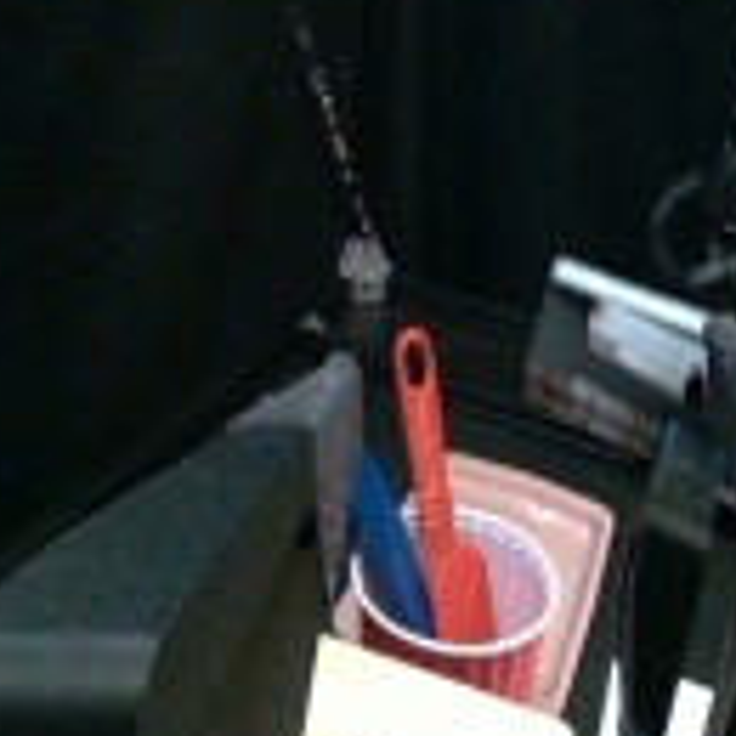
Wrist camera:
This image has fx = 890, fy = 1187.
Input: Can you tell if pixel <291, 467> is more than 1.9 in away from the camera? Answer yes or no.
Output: Yes
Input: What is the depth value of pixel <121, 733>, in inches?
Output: ~3.1 in
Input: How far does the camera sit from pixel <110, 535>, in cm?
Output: ~10.0 cm
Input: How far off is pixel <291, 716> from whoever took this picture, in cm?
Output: ~11.9 cm
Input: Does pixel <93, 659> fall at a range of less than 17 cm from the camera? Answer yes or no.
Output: Yes
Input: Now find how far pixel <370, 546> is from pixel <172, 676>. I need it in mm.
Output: ~267 mm
